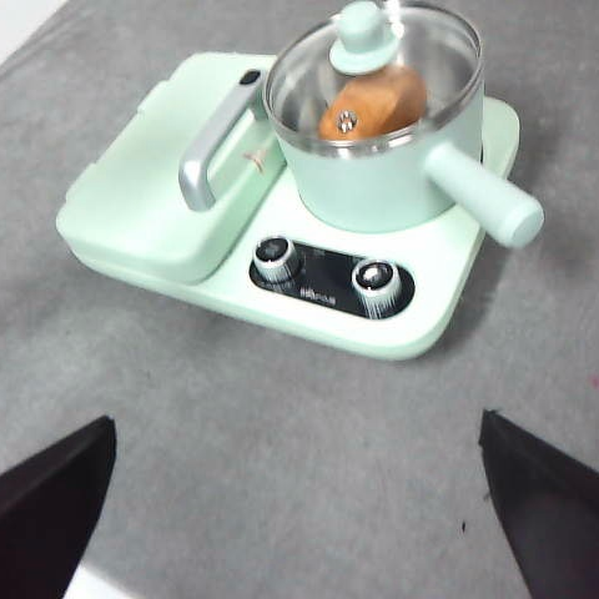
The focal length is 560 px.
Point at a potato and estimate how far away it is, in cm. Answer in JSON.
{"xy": [377, 102], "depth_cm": 39.3}
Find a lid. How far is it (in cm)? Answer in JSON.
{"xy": [374, 68], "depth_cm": 38.0}
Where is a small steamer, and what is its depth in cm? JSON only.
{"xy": [387, 174], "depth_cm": 38.0}
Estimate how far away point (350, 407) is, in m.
0.420
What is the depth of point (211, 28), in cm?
79.7
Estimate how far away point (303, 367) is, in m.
0.450
